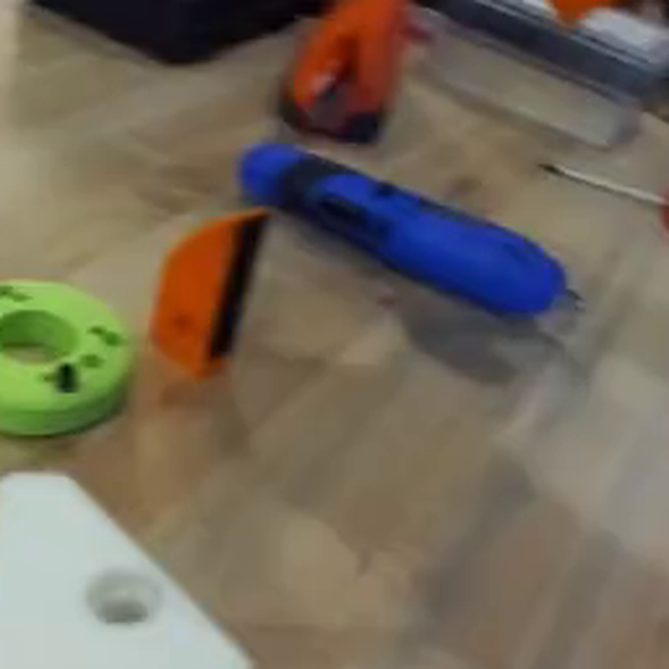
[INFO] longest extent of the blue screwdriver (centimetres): 20.3
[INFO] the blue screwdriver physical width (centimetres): 4.3
